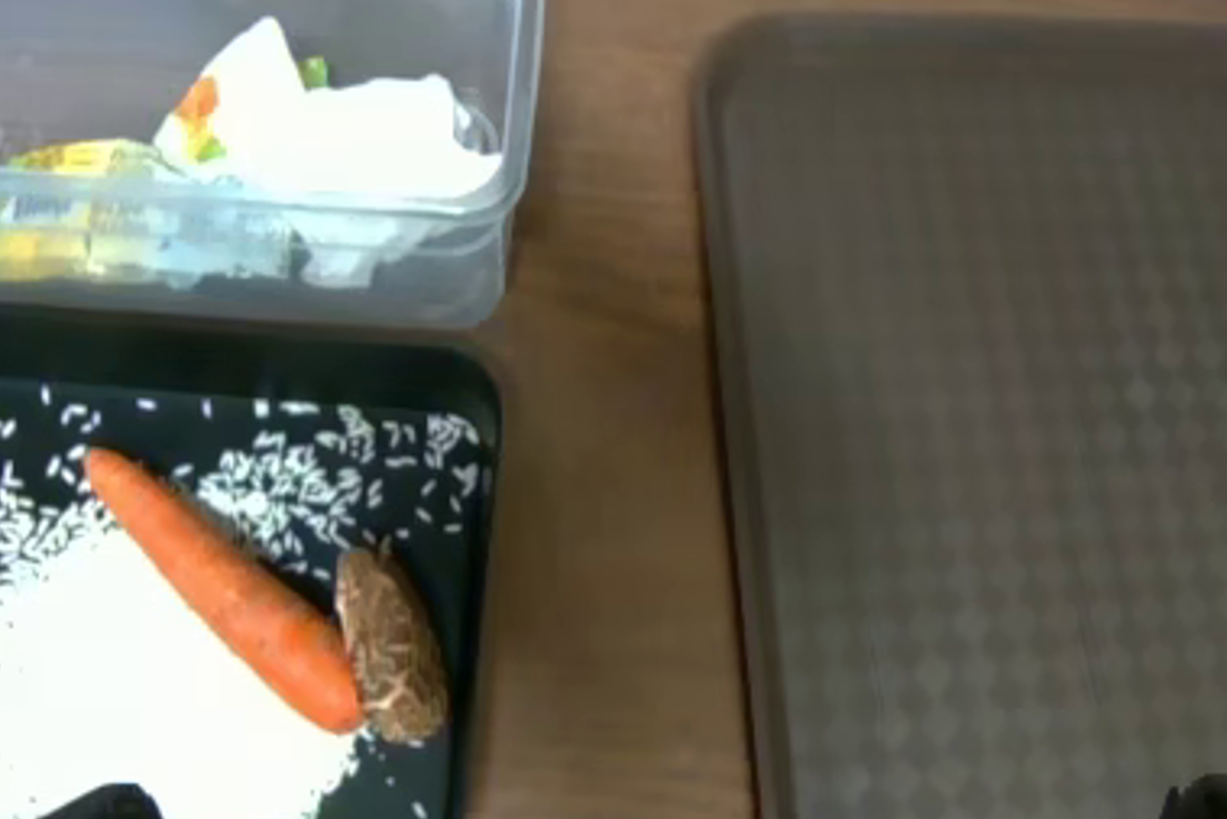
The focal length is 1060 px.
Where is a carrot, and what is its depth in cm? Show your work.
Pixel: (260, 619)
Opposite edges: (197, 615), (252, 560)
Apparent size = sqrt((252 - 197)^2 + (615 - 560)^2) = 78 px
Actual size ≈ 2.4 cm
Depth = focal length * actual size / apparent size = 1060 * 2.4 / 78 = 32.6 cm
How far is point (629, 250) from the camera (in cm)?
42.8
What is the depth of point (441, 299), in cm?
38.5
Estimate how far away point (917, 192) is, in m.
0.452
